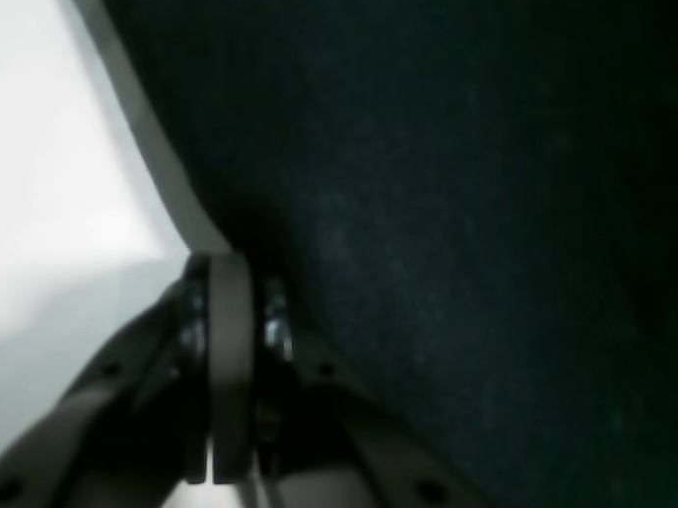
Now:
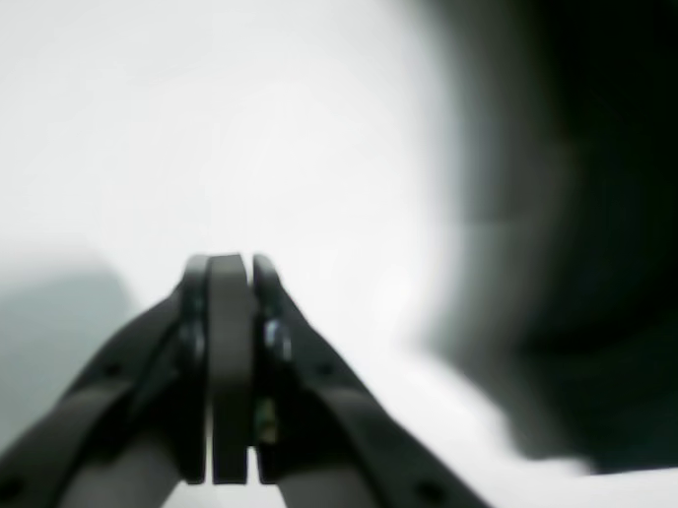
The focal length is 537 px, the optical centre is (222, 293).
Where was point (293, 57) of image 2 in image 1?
out of view
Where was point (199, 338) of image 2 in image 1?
on the gripper
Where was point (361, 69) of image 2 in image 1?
[32, 284]
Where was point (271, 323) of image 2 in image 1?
on the gripper
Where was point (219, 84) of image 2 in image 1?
out of view
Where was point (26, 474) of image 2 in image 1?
on the gripper
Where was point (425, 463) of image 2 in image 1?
on the gripper
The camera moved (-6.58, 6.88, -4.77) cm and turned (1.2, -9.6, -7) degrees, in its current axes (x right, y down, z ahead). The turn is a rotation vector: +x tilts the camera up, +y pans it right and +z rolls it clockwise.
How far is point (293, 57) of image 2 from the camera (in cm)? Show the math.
Match in image 1: out of view, so can't triangulate
Estimated depth ≈ 17.0 cm
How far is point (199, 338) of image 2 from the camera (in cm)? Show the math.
Match in image 1: it moves with the camera, so can't triangulate
Estimated depth ≈ 9.7 cm
